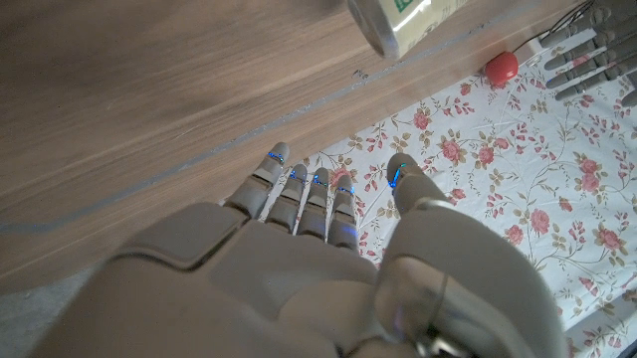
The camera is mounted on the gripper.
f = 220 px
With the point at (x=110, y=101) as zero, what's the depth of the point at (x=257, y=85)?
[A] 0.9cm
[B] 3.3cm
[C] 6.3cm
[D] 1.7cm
[C]

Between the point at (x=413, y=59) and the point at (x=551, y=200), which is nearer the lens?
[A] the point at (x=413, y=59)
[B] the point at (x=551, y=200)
[A]

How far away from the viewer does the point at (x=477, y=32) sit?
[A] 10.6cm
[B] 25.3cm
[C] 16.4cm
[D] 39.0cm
[D]

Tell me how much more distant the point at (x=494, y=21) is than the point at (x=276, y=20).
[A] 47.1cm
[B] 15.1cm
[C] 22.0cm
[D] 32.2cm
[C]

